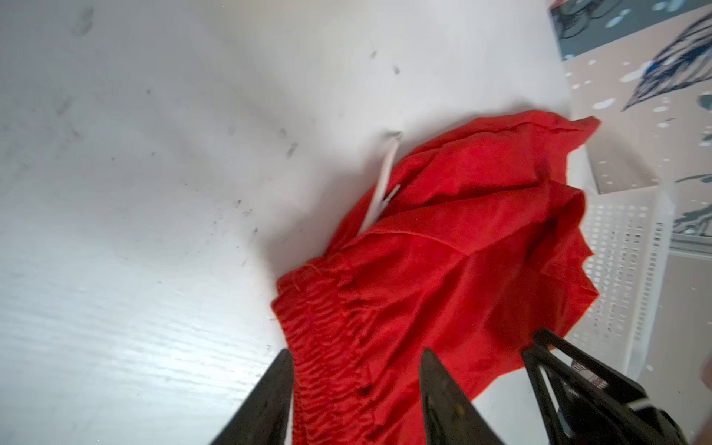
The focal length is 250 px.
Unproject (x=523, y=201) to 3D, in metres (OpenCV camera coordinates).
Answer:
(0.180, -0.015, 0.266)

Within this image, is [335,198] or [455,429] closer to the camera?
[455,429]

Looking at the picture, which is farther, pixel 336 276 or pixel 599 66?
pixel 599 66

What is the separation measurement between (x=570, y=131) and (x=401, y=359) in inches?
14.57

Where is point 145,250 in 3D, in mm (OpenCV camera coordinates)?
(-103, 16, 123)

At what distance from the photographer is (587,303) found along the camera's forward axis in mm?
383

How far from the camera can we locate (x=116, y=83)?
111 mm

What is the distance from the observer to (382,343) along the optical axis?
0.169 metres

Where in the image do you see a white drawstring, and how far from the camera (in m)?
(379, 193), 0.175 m

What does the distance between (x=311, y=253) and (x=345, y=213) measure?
0.122ft

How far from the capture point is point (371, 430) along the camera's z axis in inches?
6.59

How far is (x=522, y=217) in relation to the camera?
0.269 meters

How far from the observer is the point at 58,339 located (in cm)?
11.0

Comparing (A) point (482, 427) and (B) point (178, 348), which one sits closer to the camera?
(A) point (482, 427)

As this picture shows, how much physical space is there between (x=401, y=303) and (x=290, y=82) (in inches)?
6.15

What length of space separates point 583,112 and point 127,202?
2.219ft

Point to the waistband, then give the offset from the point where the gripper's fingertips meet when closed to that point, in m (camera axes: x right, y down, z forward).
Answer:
(320, 320), offset (-0.019, 0.006, 0.052)

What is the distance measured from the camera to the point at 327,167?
0.174 m

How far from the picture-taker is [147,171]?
4.73 inches
